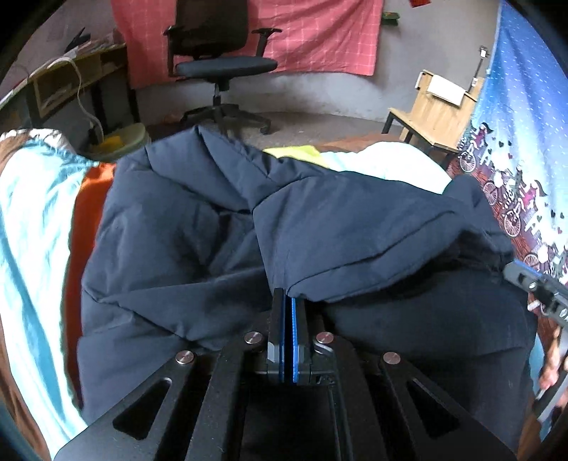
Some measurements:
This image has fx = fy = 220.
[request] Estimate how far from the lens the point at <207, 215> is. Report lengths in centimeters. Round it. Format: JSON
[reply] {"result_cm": 15}
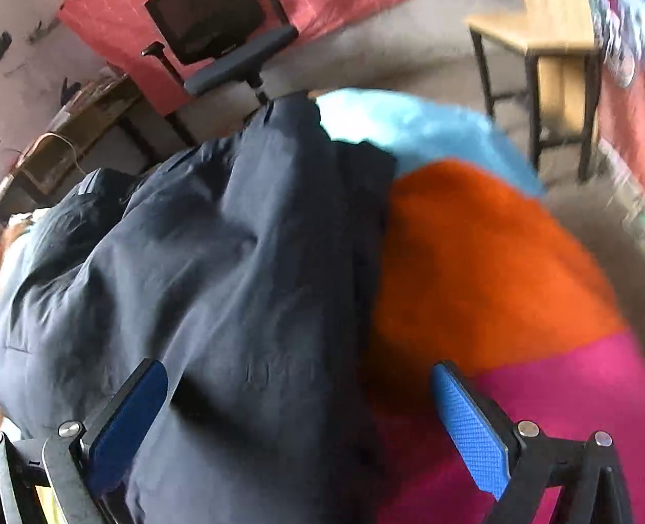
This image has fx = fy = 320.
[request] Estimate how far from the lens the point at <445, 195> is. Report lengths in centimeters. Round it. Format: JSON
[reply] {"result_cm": 22}
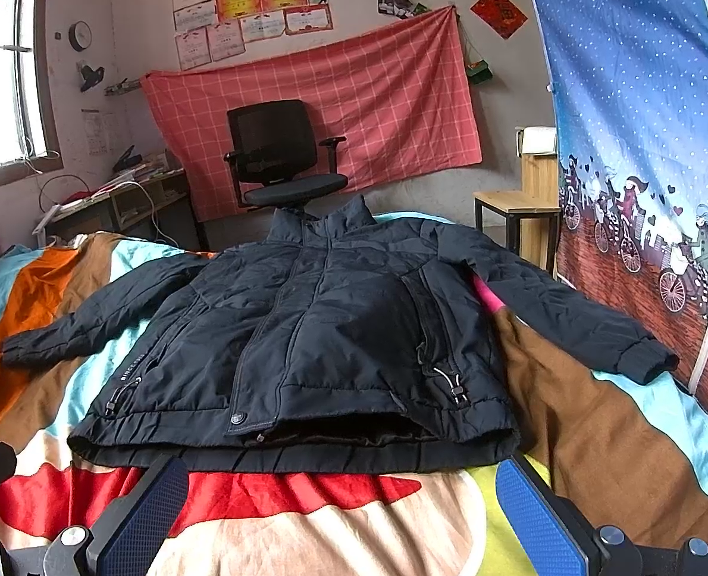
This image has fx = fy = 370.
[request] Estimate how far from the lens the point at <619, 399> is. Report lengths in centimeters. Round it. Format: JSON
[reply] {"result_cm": 28}
